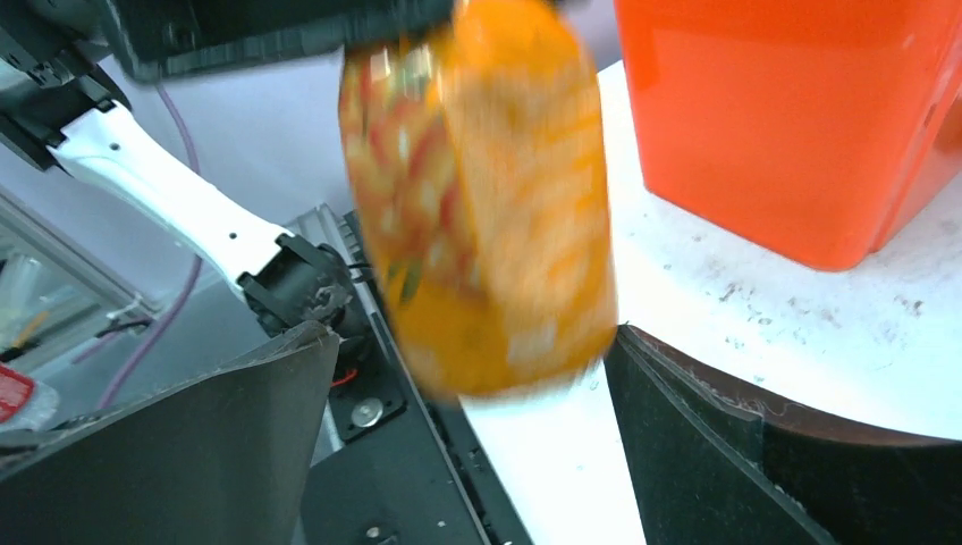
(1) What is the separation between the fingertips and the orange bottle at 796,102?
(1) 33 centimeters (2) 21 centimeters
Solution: 1
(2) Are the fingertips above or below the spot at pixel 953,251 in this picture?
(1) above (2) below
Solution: 2
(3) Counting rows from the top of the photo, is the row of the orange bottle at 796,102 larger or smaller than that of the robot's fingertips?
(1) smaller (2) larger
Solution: 1
